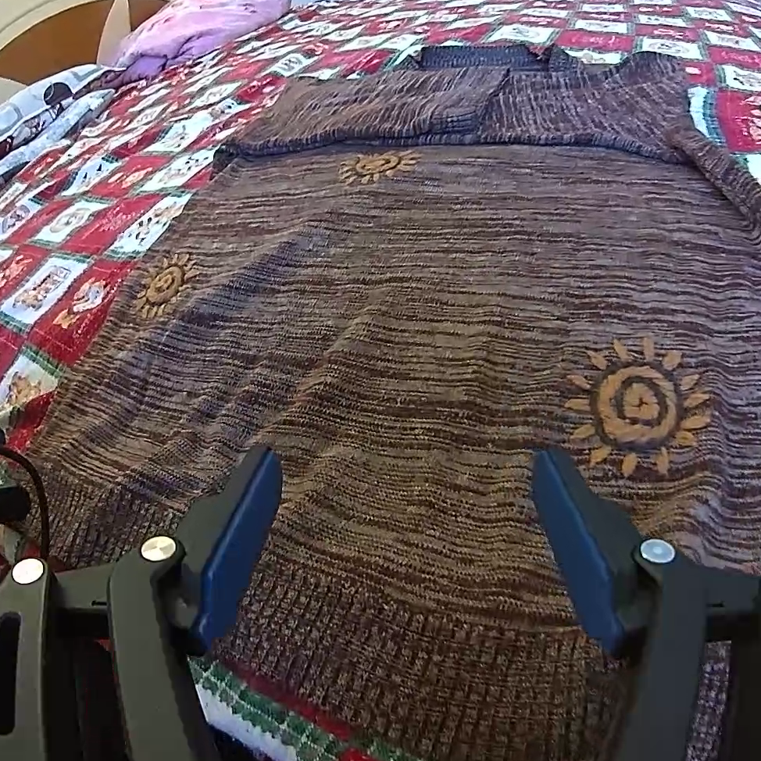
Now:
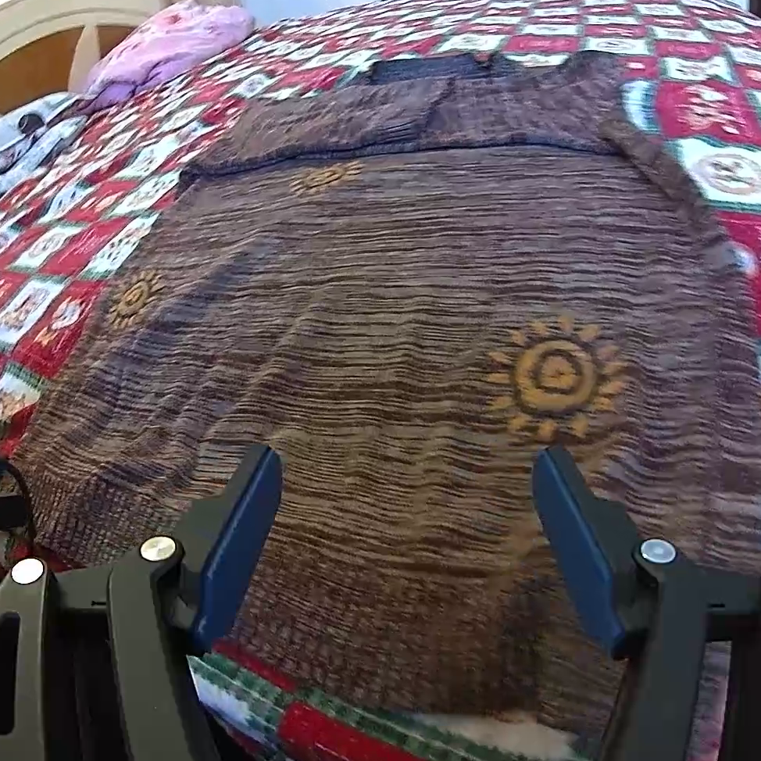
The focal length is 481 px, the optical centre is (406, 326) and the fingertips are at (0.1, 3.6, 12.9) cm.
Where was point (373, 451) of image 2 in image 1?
[440, 477]
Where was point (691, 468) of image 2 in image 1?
out of view
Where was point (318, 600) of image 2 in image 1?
[381, 645]
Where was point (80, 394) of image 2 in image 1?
[103, 387]
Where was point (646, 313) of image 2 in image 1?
[726, 341]
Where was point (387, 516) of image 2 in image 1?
[458, 552]
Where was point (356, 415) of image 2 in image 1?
[420, 436]
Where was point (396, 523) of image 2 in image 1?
[468, 561]
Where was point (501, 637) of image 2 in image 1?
[585, 690]
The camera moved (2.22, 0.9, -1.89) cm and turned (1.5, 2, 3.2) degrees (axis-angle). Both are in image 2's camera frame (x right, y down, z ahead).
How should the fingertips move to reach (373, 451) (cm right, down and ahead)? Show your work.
Match in image 1: (440, 477)
Lens distortion: small
Corrected for the turn = (440, 477) rotated by (-1.5, -2, -3.2) degrees = (432, 489)
Parallax in x = 432 - 373 = 59 px
Pixels from centre = 432 - 406 = 26 px
Depth = (focal length · move right - pixels from centre · move ahead) / parallax = (481 · 2.22 - 26 · (-1.89)) / 59 = (1067.82 - (-49.14)) / 59 = 1116.96 / 59 = 18.9 cm
Right of the camera ≈ -1.4 cm
Down from the camera ≈ 5.1 cm
From the fingertips = (right, down, depth) - fingertips = (-1.4, 5.1, 18.9) - (0.1, 3.6, 12.9) = (-1.5, 1.5, 6.0) cm
Would closing now pinch that exact spot? no
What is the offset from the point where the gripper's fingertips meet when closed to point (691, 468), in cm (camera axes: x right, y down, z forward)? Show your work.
Match in image 1: out of view, so can't triangulate
Estimated depth ≈ 13.5 cm
Right of the camera ≈ 9.5 cm
Down from the camera ≈ 4.7 cm
From the fingertips = (right, down, depth) - fingertips = (9.5, 4.7, 13.5) - (0.1, 3.6, 12.9) = (9.4, 1.1, 0.6) cm
Would closing now pinch that exact spot? no
